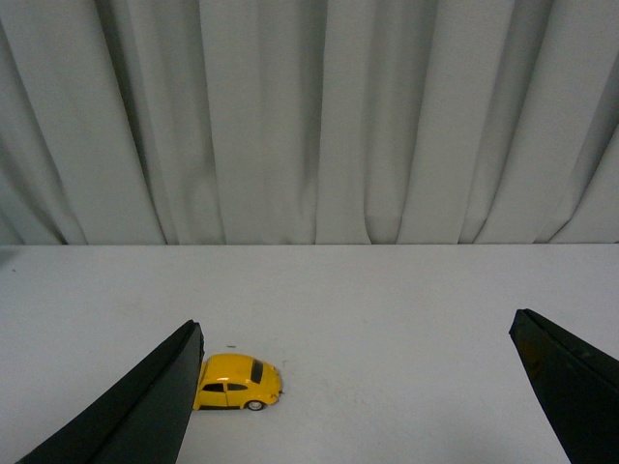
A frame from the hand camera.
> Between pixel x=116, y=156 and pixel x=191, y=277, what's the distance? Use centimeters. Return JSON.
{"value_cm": 17.9}
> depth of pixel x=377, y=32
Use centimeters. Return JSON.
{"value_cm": 39.8}
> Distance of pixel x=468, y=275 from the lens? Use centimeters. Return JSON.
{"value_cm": 50.4}
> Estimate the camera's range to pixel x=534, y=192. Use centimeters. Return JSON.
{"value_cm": 50.2}
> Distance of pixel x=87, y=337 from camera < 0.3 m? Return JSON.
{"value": false}
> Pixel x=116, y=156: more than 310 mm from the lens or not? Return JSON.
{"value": true}
